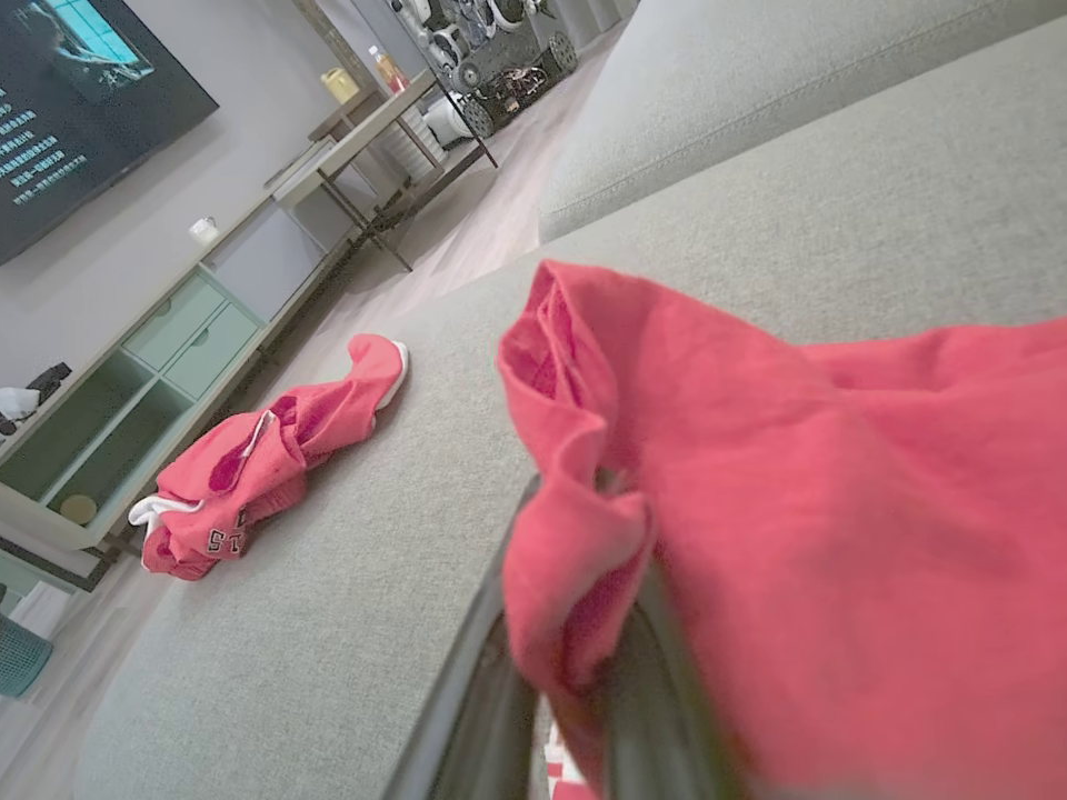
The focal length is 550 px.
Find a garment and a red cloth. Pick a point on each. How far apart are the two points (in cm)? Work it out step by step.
Garment: at (233, 481), depth: about 35.0 cm
Red cloth: at (949, 512), depth: about 10.1 cm
Difference across the image: about 28.7 cm
Depth difference = 35.0 - 10.1 = 24.9 cm
Straight-line distance = sqrt(difference across the image^2 + depth difference^2) = sqrt(28.7^2 + 24.9^2) = 38.0 cm
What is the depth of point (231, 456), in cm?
35.9
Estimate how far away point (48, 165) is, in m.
1.881
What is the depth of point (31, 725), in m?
1.401
